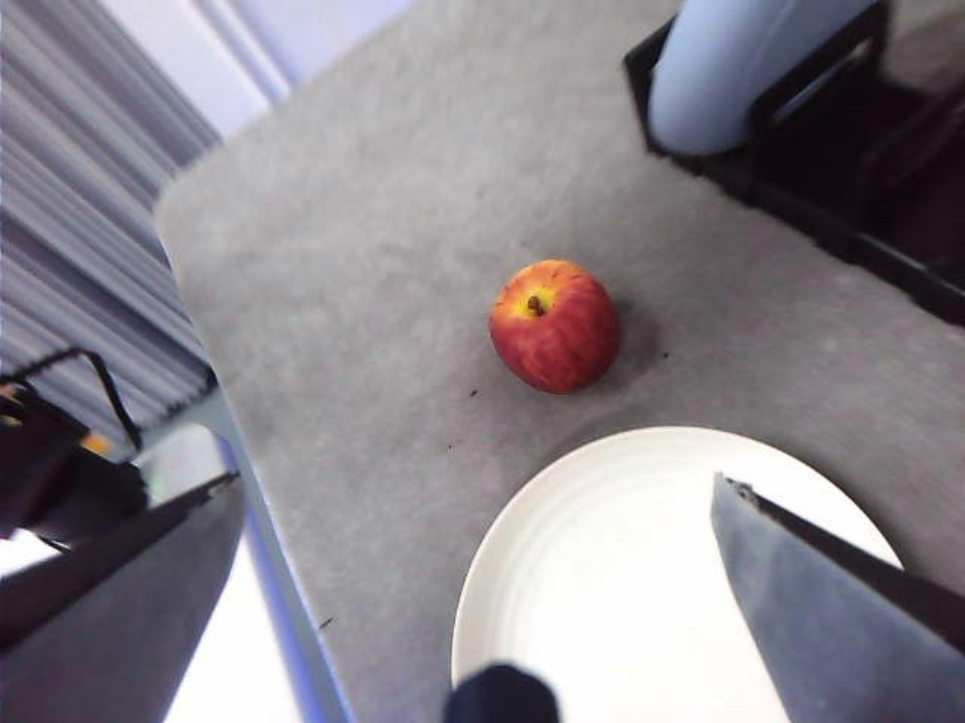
### How far is the plate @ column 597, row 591 from the end effector fingertips, in m? Leave out the unit.
0.227

### How far does the apple sit to either side of the jaws, in m? Leave out the unit. Count right as positive.
0.032

### how far is the apple in front of gripper along the direction its pointing
Use m. Leave out the unit.
0.226

